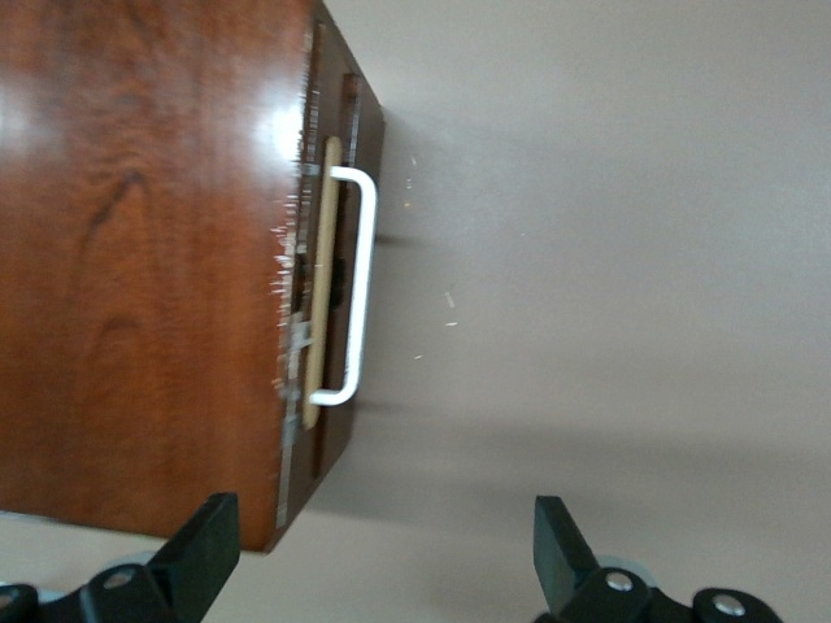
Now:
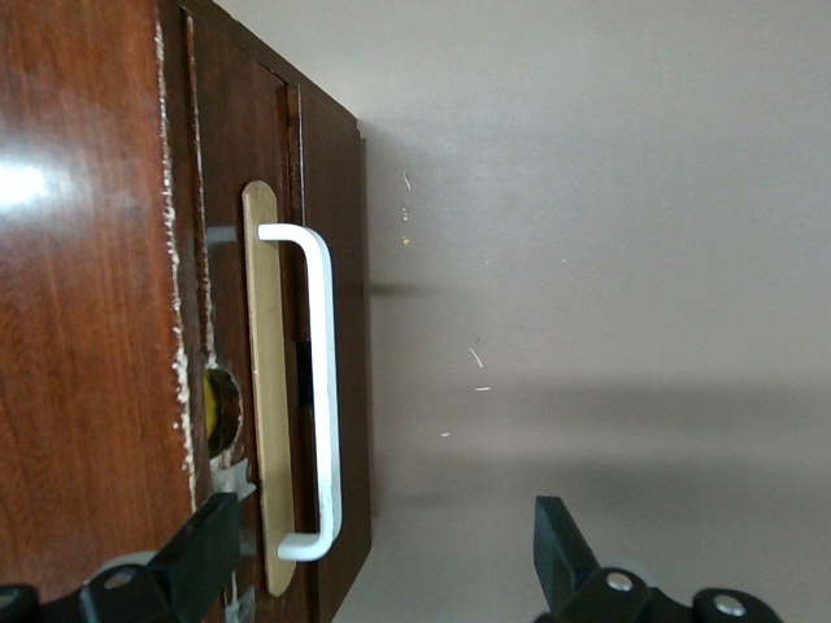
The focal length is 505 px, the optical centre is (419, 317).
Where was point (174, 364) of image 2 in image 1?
[284, 242]
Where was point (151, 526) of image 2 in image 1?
[249, 350]
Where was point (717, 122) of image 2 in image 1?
[637, 150]
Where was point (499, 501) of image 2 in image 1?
[453, 411]
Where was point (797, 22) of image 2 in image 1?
[693, 93]
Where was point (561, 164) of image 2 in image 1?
[529, 163]
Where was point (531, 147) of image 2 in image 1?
[509, 148]
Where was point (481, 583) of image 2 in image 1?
[431, 474]
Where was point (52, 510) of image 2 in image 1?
[175, 336]
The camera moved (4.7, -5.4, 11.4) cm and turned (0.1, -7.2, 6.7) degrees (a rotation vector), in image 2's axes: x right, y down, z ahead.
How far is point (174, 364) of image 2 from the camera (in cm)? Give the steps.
Same point in image 1: (284, 242)
Lens distortion: small
Without the rotation = (284, 242) rotated by (-0.1, 7.2, -6.7) degrees = (343, 257)
Shift in x = 343 - 174 = 169 px
Pixels from centre = 343 - 419 = -76 px
Depth = (focal length * move right - pixels from centre * move ahead) / shift = (505 * 4.7 - (-76) * 11.4) / 169 = (2373.5 - (-866.4)) / 169 = 3239.9 / 169 = 19.2 cm
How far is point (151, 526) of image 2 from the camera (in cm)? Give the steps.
Same point in image 1: (249, 350)
Lens distortion: small
Without the rotation = (249, 350) rotated by (-0.1, 7.2, -6.7) degrees = (322, 365)
Shift in x = 322 - 151 = 171 px
Pixels from centre = 322 - 419 = -97 px
Depth = (focal length * move right - pixels from centre * move ahead) / shift = (505 * 4.7 - (-97) * 11.4) / 171 = (2373.5 - (-1105.8)) / 171 = 3479.3 / 171 = 20.3 cm
